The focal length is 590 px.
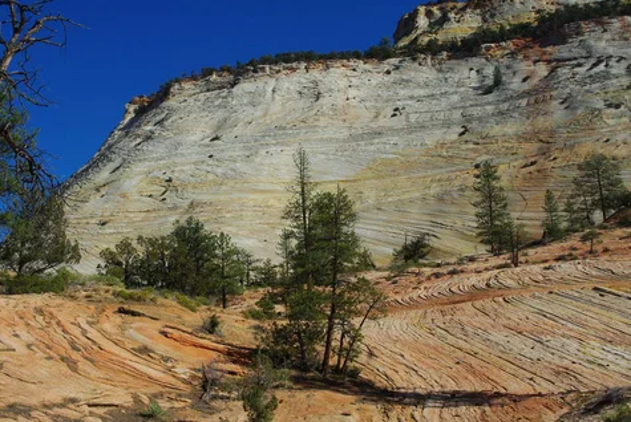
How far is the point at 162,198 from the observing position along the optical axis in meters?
67.1

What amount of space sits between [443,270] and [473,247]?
17496 mm

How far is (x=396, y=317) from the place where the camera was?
28282 millimetres

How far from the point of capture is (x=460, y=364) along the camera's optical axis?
21333 millimetres

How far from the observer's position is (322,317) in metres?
20.5

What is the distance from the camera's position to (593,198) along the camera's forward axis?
55658 millimetres

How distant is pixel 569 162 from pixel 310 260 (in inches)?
2027

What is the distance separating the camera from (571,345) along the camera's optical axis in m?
21.6

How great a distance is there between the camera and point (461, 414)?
16417mm

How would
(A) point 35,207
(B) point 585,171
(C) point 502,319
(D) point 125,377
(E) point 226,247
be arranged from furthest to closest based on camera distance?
(B) point 585,171 → (E) point 226,247 → (C) point 502,319 → (D) point 125,377 → (A) point 35,207

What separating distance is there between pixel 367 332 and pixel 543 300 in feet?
26.4

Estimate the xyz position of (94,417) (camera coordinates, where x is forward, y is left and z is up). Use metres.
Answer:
(13.87, 5.20, -4.87)

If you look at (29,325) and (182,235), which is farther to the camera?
(182,235)

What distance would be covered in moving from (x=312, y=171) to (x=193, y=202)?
14575 mm

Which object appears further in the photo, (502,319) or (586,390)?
(502,319)

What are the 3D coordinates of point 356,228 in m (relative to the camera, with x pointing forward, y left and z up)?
(59.51, -4.14, -1.80)

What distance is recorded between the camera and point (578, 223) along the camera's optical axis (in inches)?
2032

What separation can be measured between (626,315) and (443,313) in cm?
751

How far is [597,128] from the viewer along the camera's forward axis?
67.8m

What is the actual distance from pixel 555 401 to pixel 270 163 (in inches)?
2264

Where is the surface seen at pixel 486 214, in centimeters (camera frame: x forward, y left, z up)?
(4748, -1373, -26)

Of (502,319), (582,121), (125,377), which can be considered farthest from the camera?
(582,121)

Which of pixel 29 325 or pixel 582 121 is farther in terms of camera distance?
pixel 582 121
